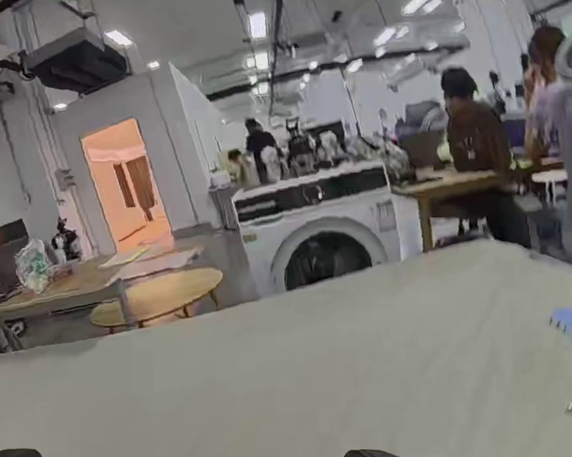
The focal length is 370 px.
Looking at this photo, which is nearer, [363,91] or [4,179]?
[4,179]

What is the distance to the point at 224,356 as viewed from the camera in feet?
2.52

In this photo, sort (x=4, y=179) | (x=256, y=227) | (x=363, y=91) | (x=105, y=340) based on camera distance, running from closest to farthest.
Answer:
(x=105, y=340)
(x=256, y=227)
(x=4, y=179)
(x=363, y=91)

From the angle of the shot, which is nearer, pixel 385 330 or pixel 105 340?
pixel 385 330

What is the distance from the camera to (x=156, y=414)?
1.887 feet

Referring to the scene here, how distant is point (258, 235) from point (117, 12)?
22.475 feet

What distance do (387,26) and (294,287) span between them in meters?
7.88

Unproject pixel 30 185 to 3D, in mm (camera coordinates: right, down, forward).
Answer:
(-4149, -870, 5142)

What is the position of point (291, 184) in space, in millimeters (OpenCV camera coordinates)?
(23, -161, 1358)

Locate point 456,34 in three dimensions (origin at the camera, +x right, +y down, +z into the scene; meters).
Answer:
(3.581, -3.900, 6.514)

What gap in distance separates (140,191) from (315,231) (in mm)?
5400

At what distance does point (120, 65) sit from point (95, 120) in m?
1.08

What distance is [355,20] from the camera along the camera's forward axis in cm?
747.1

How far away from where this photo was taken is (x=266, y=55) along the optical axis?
24.706 ft

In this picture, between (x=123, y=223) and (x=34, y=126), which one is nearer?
(x=34, y=126)

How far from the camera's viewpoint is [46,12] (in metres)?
5.12

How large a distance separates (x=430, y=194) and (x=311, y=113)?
6791mm

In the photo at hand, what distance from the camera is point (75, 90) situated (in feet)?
17.11

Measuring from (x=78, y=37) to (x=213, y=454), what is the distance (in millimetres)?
5437

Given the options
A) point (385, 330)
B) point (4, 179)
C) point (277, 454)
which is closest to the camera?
point (277, 454)

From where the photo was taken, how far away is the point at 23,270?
3.531 ft

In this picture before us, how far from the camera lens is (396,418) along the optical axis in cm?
46.8

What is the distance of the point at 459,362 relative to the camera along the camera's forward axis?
1.836 feet
